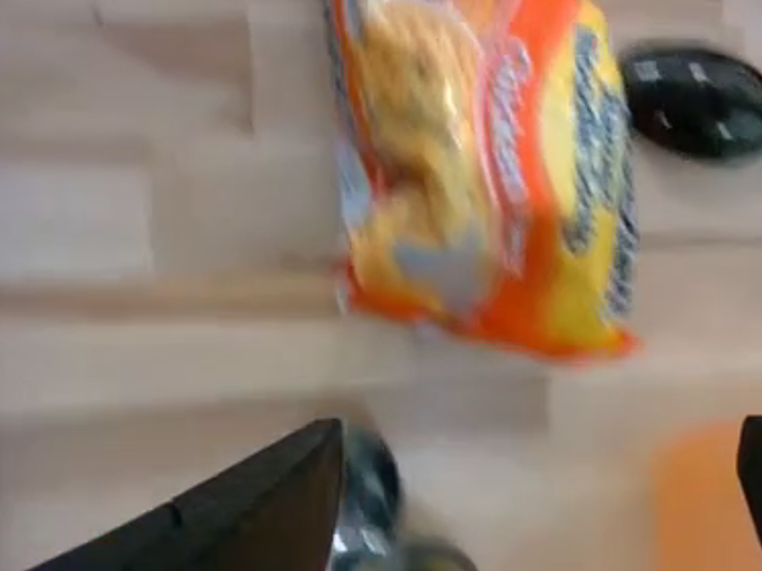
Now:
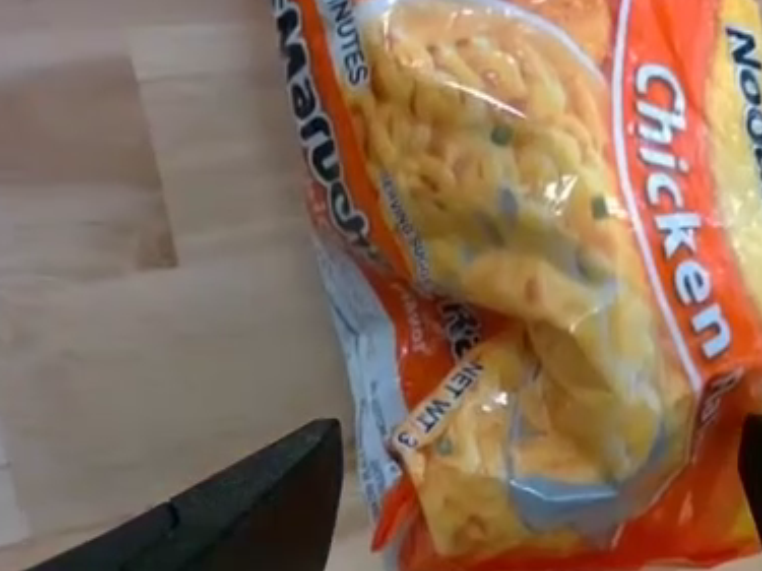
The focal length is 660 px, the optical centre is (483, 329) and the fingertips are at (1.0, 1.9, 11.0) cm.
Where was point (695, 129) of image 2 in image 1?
[533, 80]
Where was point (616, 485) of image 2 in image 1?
[448, 258]
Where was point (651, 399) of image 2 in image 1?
[465, 207]
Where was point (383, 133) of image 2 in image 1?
[367, 68]
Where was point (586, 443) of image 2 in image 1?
[439, 235]
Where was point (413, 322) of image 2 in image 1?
[379, 180]
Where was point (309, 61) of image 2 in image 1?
[330, 25]
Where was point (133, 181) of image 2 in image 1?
[237, 83]
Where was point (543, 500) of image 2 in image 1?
[411, 259]
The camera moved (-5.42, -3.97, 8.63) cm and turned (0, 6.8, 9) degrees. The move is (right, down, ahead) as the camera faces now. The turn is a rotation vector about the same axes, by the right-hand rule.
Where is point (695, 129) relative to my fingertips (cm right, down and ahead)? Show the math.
Match in image 1: (533, 80)
Lens distortion: small
Corrected for the turn = (533, 80) rotated by (0, -6.8, -9) degrees = (415, 81)
Parallax in x = 415 - 695 = -280 px
Pixels from centre = 415 - 483 = -68 px
Depth = (focal length · move right - pixels from centre · move ahead) / parallax = (660 · (-5.42) - (-68) · 8.63) / (-280) = (-3577.2 - (-586.84)) / (-280) = -2990.36 / (-280) = 10.7 cm
Right of the camera = (x - centre x) · depth / focal length = (695 - 483) · 10.7 / 660 = 3.4 cm
Down from the camera = (y - centre y) · depth / focal length = (129 - 329) · 10.7 / 660 = -3.2 cm
From the fingertips = (right, down, depth) - fingertips = (3.4, -3.2, 10.7) - (1.0, 1.9, 11.0) = (2.4, -5.1, -0.3) cm
Would the fingertips close on that exact spot? no
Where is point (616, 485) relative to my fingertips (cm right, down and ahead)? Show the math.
Match in image 1: (448, 258)
Lens distortion: small
Corrected for the turn = (448, 258) rotated by (0, -6.8, -9) degrees = (358, 270)
Parallax in x = 358 - 616 = -258 px
Pixels from centre = 358 - 483 = -125 px
Depth = (focal length · move right - pixels from centre · move ahead) / parallax = (660 · (-5.42) - (-125) · 8.63) / (-258) = (-3577.2 - (-1078.75)) / (-258) = -2498.45 / (-258) = 9.7 cm
Right of the camera = (x - centre x) · depth / focal length = (616 - 483) · 9.7 / 660 = 2.0 cm
Down from the camera = (y - centre y) · depth / focal length = (485 - 329) · 9.7 / 660 = 2.3 cm
From the fingertips = (right, down, depth) - fingertips = (2.0, 2.3, 9.7) - (1.0, 1.9, 11.0) = (1.0, 0.4, -1.3) cm
Would the fingertips close on that exact spot? yes
